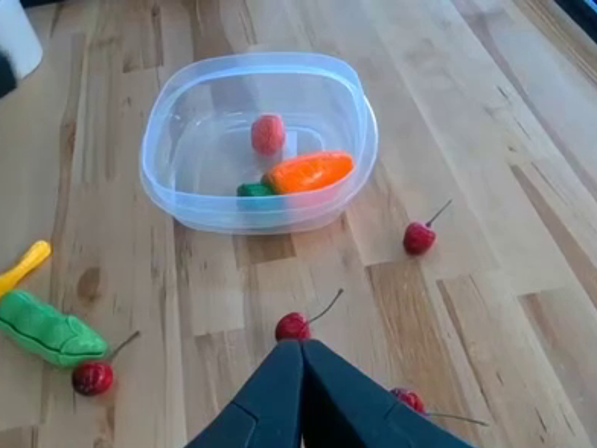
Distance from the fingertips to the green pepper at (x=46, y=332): 25.2 centimeters.
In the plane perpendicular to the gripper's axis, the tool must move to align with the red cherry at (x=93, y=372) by 11.2 centimeters to the left and 11.0 centimeters down.
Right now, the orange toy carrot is 27.1 centimeters from the gripper tips.
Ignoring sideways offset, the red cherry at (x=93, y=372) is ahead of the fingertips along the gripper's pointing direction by 17.6 centimeters.
